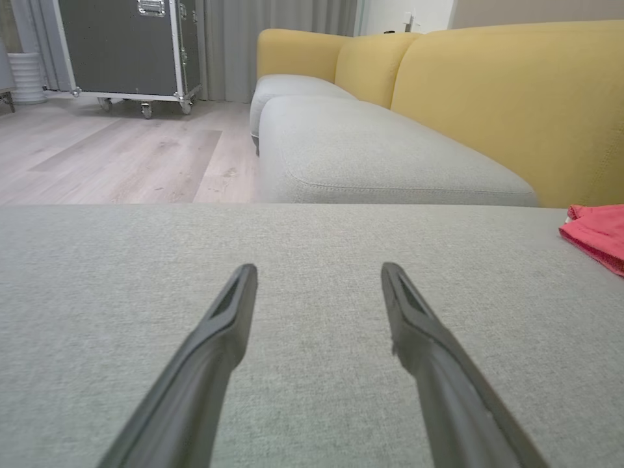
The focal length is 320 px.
What distance separates the wheeled black case at (x=123, y=45) from the camera?
about 80.8 in
Looking at this photo, would you say the spot at (x=25, y=56) is nearer to the camera than the grey cushion at (x=317, y=363)? Reply YES or NO.
NO
Please identify which of the spot at (x=219, y=247) and the spot at (x=75, y=428) is nearest the camera.
the spot at (x=75, y=428)
How far back from the lens is the spot at (x=222, y=153)?
about 68.5 in
